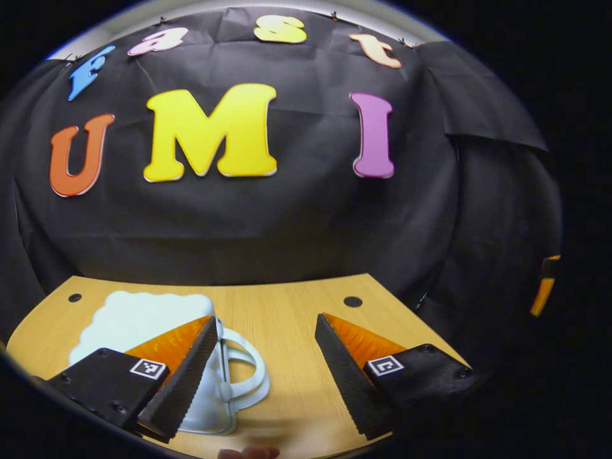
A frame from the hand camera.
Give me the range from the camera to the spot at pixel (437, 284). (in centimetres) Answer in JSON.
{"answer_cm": 63.3}
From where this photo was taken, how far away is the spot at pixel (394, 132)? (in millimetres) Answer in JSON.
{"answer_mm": 505}
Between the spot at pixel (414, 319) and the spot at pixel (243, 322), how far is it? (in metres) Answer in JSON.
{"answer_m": 0.436}
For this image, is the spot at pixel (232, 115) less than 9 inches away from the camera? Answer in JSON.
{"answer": false}
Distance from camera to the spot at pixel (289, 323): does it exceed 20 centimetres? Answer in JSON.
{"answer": true}
